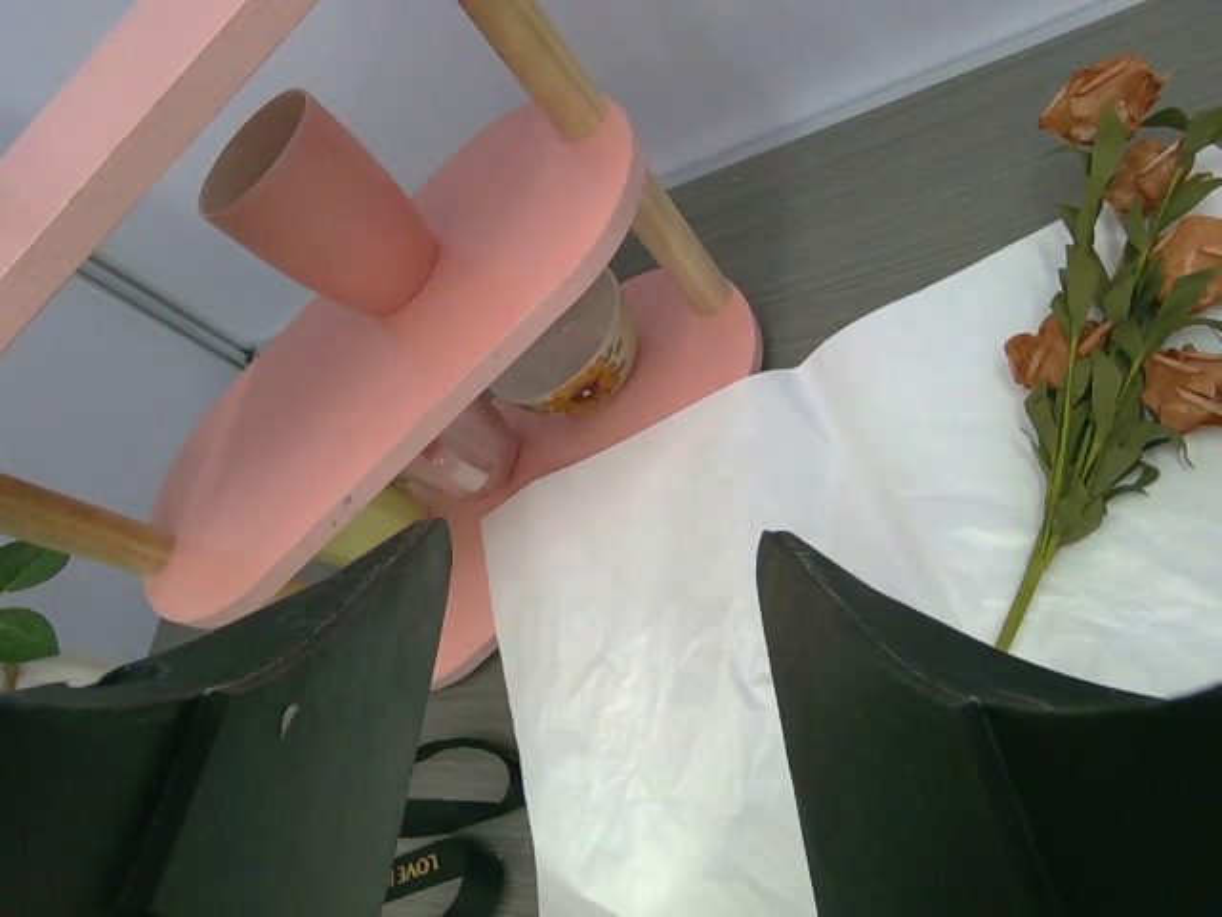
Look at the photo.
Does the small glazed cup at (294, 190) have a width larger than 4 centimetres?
yes
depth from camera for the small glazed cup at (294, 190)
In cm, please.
The camera is 34.2 centimetres from the small glazed cup at (294, 190).
